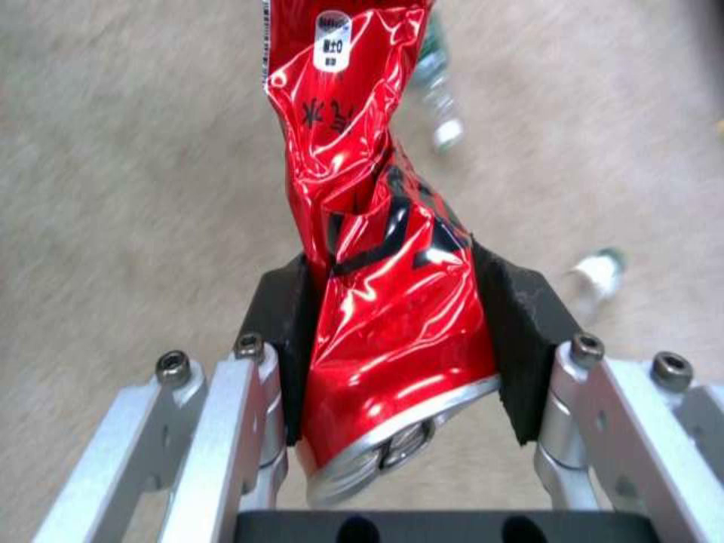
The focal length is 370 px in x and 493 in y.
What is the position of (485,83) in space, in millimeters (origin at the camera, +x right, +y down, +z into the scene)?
(209, -241, 628)

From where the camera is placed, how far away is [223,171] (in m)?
0.427

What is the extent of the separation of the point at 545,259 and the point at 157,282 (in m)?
0.518

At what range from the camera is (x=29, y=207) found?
35.1 centimetres

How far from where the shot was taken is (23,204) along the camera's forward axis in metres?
0.351

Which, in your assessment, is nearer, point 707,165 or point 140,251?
point 140,251

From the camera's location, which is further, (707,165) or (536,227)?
(707,165)

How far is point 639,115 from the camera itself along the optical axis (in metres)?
0.769

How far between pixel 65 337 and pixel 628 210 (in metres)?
0.827

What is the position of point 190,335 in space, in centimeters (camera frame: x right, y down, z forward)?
(-17.2, 4.9, 36.6)

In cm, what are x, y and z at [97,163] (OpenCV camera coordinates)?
(-27.9, -8.5, 38.3)

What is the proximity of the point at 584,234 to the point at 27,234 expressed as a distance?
2.387 feet

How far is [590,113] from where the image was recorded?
70.8 cm

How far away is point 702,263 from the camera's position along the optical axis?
689 millimetres

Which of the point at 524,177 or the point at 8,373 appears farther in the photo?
the point at 524,177

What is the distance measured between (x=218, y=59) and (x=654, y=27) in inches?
41.01

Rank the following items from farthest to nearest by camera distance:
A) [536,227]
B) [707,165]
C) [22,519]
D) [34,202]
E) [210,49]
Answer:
[707,165] > [536,227] > [210,49] > [34,202] > [22,519]

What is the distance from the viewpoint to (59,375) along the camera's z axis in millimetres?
323

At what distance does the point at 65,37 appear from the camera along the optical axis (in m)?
0.411

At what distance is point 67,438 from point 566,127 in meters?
0.783

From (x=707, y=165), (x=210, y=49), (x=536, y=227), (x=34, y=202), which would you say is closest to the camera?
(x=34, y=202)

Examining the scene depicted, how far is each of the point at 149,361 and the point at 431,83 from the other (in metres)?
0.484

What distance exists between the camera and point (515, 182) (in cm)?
58.2
